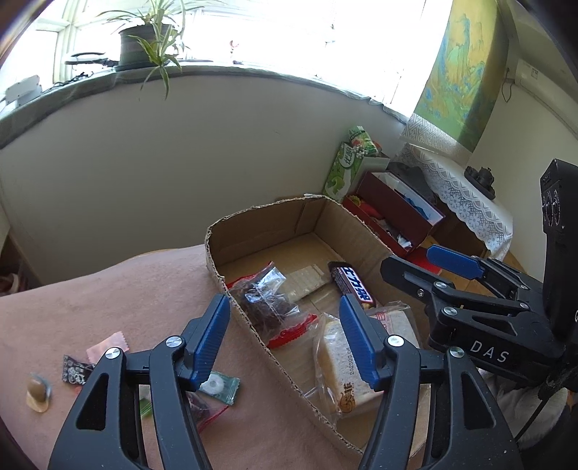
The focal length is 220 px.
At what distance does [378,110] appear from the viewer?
2.312 ft

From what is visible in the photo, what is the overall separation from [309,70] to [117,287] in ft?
5.166

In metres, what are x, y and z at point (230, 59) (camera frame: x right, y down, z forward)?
(-0.294, -0.967, 0.874)

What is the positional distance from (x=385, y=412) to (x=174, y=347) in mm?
74

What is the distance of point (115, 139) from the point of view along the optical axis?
36.7 centimetres

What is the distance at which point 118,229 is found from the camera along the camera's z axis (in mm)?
528

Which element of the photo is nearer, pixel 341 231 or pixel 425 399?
pixel 425 399

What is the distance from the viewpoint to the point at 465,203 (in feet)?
2.405

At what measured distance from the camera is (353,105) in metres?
0.643

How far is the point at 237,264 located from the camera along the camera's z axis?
24.3 cm

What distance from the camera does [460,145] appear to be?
1.178m

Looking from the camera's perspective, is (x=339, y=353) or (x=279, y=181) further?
(x=279, y=181)

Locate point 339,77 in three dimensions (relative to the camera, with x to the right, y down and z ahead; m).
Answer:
(0.403, -1.204, 1.293)

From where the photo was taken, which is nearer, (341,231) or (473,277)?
(473,277)

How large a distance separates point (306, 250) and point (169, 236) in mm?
551

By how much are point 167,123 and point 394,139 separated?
920mm

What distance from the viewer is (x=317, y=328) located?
0.172 meters

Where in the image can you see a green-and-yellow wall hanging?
[462, 68]
